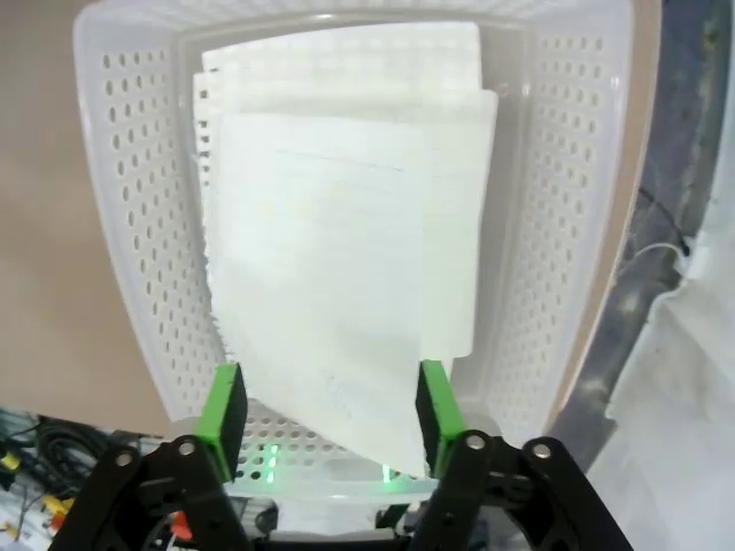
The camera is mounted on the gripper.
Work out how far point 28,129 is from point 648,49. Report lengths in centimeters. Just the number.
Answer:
38.6
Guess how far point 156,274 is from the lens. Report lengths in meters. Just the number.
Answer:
0.192
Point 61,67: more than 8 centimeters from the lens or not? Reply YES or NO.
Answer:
YES
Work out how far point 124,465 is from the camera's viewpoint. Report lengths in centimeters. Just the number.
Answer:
8.3
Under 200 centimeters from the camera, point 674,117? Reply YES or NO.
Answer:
YES
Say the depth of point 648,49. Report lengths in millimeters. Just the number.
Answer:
175
